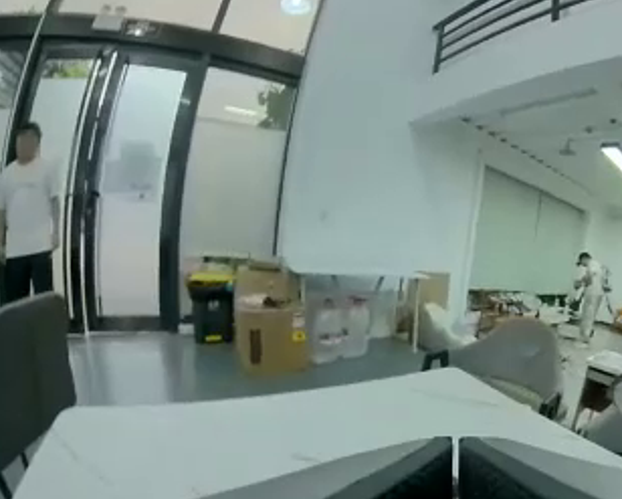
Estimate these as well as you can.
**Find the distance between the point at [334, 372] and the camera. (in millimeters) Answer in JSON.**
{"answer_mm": 2239}

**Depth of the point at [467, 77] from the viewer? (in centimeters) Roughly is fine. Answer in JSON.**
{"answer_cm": 232}

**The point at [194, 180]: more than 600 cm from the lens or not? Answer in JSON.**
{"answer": false}

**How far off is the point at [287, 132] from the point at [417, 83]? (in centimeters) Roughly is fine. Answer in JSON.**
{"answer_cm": 147}

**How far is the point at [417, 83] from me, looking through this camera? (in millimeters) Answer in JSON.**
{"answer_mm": 3081}

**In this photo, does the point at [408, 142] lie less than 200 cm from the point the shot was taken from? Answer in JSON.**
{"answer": false}

